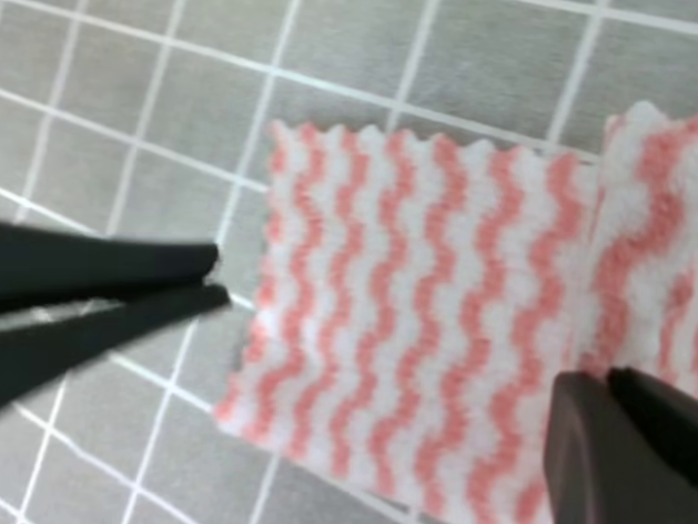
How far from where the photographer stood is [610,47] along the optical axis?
0.183m

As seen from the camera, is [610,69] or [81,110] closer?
[610,69]

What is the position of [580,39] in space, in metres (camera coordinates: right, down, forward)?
(0.063, -0.060, 0.187)

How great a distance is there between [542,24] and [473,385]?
10.2 cm

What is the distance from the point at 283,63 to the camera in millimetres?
225

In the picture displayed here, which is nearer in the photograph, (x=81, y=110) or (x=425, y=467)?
(x=425, y=467)

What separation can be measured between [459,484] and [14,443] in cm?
17.5

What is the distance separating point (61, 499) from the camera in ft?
0.803

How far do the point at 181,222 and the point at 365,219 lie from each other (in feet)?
0.233

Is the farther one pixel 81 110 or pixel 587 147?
pixel 81 110

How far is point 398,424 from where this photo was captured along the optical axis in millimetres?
192

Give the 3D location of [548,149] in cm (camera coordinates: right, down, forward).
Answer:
(5.4, -3.1, 18.7)

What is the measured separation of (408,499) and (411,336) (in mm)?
45

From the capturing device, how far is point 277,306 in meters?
0.213

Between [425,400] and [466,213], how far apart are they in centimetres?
5.4

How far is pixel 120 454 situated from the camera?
0.236m

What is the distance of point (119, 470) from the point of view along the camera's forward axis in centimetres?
23.6

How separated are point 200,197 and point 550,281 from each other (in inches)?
4.75

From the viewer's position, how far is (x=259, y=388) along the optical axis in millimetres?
211

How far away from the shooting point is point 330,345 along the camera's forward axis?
0.668 ft

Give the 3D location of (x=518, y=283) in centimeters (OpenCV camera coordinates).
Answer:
(4.6, 0.6, 18.2)
